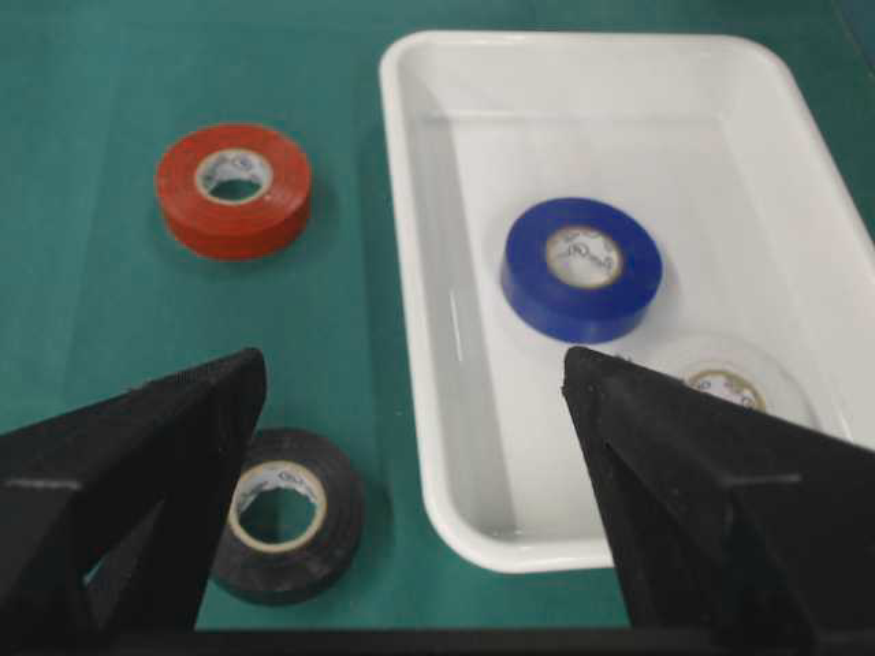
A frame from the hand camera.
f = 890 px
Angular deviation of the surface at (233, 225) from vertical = 86 degrees
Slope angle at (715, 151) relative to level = 0 degrees
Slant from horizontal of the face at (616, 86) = 72 degrees
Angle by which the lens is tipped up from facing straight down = 35 degrees
